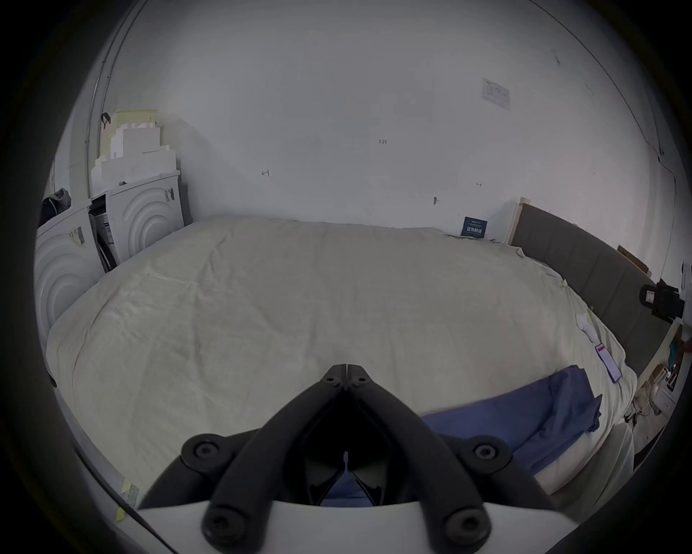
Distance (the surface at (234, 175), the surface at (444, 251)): 122 centimeters.
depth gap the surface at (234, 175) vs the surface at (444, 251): 22 centimeters.
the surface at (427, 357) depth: 35 centimeters.
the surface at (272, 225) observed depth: 95 centimeters.
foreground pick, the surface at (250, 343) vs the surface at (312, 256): The surface at (250, 343).
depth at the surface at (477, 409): 24 centimeters.
